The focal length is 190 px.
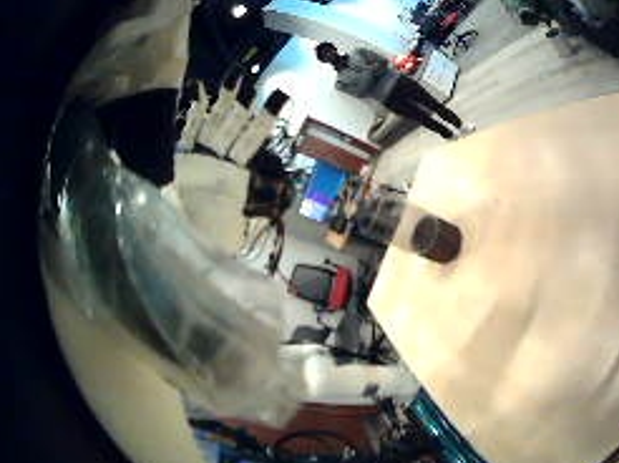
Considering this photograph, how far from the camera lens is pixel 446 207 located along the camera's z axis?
0.465 meters

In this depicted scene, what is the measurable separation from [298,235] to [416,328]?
243.2 centimetres

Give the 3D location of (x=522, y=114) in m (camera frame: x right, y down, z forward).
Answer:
(1.463, -0.904, 0.617)

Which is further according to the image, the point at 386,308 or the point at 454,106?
the point at 454,106

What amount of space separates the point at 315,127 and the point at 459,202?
423.9 cm

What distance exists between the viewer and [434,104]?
1235mm

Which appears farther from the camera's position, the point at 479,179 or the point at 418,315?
the point at 418,315

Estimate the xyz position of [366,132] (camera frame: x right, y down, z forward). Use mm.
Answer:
(1188, -2331, 3927)

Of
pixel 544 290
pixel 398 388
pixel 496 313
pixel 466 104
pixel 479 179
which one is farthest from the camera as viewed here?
pixel 466 104

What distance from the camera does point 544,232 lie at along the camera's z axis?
154 millimetres

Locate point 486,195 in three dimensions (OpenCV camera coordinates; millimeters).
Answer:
(423, -90, 317)

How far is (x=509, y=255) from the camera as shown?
22.5cm

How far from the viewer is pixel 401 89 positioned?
121.0cm

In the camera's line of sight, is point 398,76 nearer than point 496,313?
No

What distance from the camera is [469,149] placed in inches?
16.25

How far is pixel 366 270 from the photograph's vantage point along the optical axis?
2.639 meters

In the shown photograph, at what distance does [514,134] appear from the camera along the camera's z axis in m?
0.242

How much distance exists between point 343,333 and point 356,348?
30.4cm

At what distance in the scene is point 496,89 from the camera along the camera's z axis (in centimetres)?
87.2

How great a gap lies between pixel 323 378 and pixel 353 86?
1.910 metres

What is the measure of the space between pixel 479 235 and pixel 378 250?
2.250 m

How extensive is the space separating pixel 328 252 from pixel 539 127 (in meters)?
2.747

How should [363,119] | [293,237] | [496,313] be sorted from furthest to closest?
[363,119] → [293,237] → [496,313]
